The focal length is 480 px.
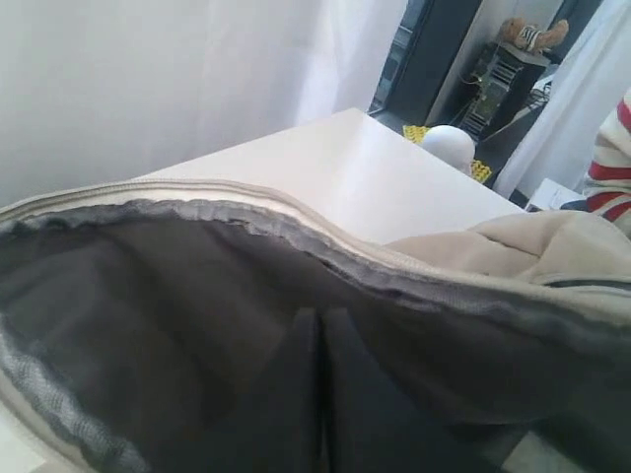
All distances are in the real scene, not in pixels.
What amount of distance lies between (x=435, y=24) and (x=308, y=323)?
7.335 ft

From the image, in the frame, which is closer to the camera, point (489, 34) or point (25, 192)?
point (25, 192)

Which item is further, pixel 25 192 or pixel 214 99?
pixel 214 99

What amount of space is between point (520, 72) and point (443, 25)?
422 millimetres

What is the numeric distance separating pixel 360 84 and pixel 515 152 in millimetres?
1494

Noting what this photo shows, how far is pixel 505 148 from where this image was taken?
225.3 cm

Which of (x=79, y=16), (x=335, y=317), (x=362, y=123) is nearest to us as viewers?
(x=335, y=317)

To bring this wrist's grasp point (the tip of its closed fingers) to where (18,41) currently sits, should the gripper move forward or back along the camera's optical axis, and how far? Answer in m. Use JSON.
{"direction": "forward", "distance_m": 0.242}

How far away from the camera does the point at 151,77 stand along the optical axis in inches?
18.75

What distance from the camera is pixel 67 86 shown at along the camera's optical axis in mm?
411

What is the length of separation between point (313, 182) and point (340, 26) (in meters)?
0.255

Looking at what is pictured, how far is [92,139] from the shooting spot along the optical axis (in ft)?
1.507

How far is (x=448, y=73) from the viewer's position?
2.166 meters

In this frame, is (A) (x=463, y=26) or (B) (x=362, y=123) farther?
(A) (x=463, y=26)

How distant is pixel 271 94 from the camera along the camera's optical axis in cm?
64.7

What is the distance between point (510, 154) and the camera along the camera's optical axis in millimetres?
2197

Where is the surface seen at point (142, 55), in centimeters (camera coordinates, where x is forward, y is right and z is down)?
(45.4, -15.9, -14.8)

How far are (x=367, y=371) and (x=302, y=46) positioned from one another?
2.015 feet

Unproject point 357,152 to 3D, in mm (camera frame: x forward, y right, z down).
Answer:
(683, 61, -88)

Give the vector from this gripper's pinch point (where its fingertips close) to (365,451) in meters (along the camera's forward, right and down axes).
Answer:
(-0.057, 0.005, -0.002)

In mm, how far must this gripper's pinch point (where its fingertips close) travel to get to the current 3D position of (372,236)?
424

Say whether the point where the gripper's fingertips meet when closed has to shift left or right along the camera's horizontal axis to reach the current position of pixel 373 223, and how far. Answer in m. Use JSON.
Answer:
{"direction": "right", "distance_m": 0.067}

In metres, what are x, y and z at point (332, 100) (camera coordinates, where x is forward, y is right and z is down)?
(0.786, 0.030, -0.186)

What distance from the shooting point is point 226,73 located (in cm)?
56.0

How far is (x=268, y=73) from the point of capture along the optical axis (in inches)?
24.37

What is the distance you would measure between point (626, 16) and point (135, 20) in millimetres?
1882

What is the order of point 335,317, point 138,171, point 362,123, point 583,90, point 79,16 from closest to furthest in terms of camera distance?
1. point 335,317
2. point 79,16
3. point 138,171
4. point 362,123
5. point 583,90
